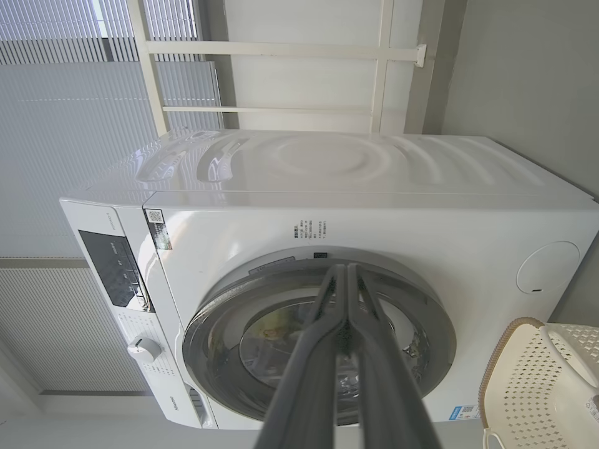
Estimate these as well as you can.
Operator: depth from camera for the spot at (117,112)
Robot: Estimated at 46.2in.
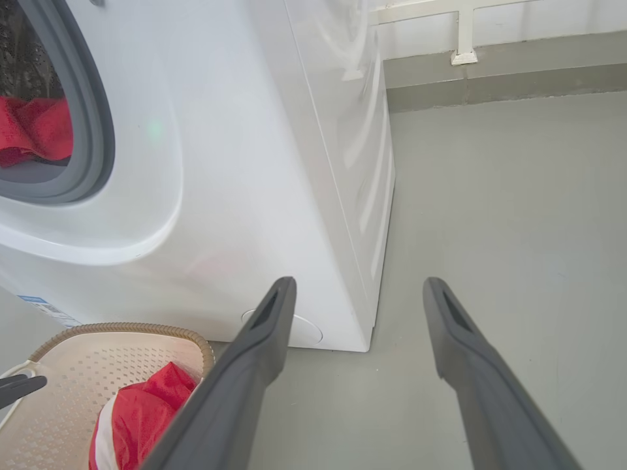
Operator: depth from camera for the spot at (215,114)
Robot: Estimated at 8.0in.
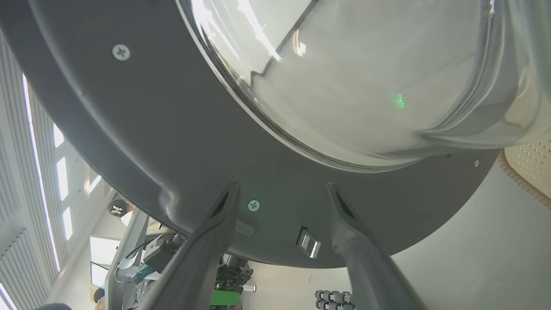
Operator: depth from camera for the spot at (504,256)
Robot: Estimated at 13.8in.
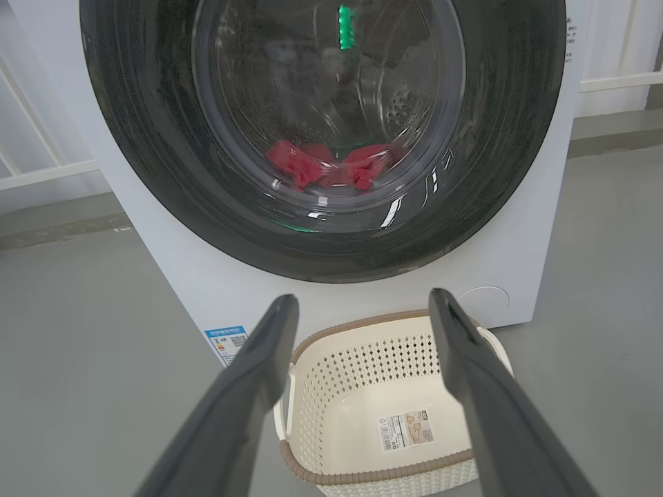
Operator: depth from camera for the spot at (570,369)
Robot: Estimated at 19.8in.
